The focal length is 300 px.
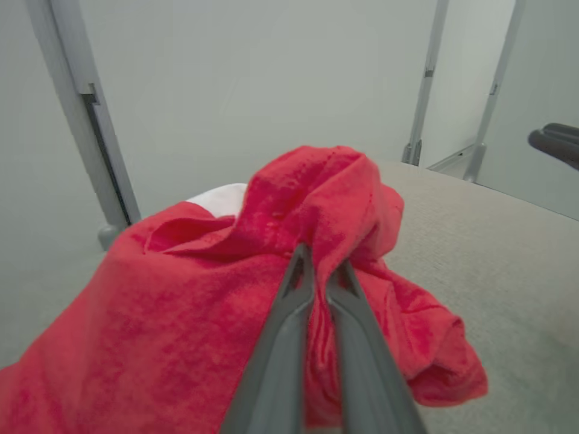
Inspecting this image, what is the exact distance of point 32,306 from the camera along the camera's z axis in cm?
28.3

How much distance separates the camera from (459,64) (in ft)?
3.505

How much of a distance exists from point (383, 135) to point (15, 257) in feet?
3.296

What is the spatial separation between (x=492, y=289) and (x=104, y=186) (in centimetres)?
66.6

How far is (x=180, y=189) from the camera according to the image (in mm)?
681

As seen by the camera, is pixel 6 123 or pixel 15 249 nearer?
pixel 6 123

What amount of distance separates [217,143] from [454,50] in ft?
3.040

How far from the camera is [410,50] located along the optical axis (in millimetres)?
919

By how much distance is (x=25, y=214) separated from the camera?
21.56 inches

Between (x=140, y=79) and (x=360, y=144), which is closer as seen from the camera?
(x=140, y=79)

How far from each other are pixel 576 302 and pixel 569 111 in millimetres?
780

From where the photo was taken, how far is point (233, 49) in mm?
621

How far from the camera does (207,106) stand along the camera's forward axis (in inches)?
25.26

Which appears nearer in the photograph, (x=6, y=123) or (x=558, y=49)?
(x=6, y=123)

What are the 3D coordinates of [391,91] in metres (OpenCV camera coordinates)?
(0.333, -0.411, 0.948)

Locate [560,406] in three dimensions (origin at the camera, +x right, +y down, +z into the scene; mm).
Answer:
(197, 139, 179)

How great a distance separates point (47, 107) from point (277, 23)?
0.453 m

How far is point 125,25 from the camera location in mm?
511

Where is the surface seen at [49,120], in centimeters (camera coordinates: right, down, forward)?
(-38.4, -15.5, 51.8)

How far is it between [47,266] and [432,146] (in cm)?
128.3

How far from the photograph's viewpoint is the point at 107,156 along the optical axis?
0.593m

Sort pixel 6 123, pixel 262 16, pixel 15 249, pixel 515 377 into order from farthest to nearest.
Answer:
pixel 262 16 > pixel 15 249 > pixel 6 123 > pixel 515 377

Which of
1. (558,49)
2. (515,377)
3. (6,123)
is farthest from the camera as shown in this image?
(558,49)
